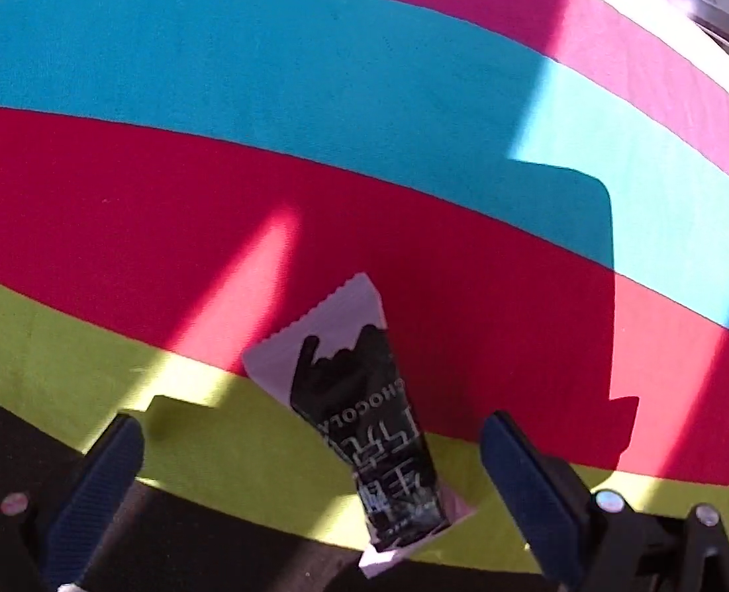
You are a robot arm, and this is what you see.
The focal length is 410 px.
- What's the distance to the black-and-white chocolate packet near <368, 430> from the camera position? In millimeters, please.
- 95 millimeters.
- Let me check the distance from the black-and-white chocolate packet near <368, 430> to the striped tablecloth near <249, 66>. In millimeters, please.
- 112 millimeters.
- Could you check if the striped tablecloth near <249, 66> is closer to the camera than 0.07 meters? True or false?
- False.
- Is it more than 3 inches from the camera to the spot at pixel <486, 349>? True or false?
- True.
